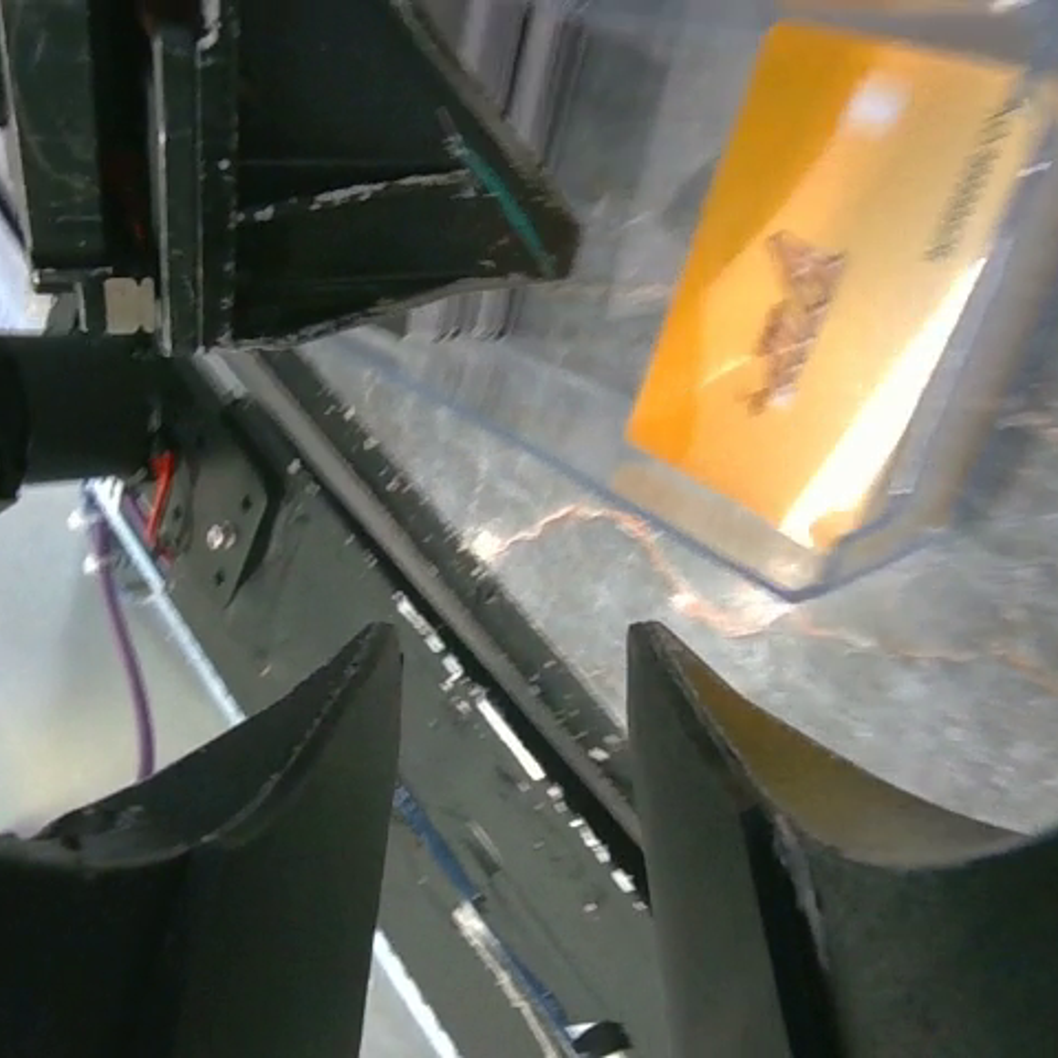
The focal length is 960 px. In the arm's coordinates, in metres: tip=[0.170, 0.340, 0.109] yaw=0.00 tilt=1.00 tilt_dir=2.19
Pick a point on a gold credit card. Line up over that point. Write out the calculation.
Gold credit card: at (887, 137)
Going straight down, the gripper lands at: (792, 568)
Error right in the image ≈ 0.031 m
Error up in the image ≈ 0.082 m
Image right, in the arm's axes = (cos(yaw), sin(yaw)) = (cos(0.00), sin(0.00)) = (1.000, 0.000)
Image up, in the arm's axes = (-sin(yaw), cos(yaw)) = (0.000, 1.000)
Move = error right × image right + error up × image up = 0.031 × (1.000, 0.000) + 0.082 × (0.000, 1.000) = (0.031, 0.082) m
Target = tip + move = (0.170, 0.340) + (0.031, 0.082) = (0.201, 0.422) m
Distance to move = √(0.031² + 0.082²) = 0.088 m
Lined up to begin with (within 0.02 m)? 0.088 ≥ 0.02, so no
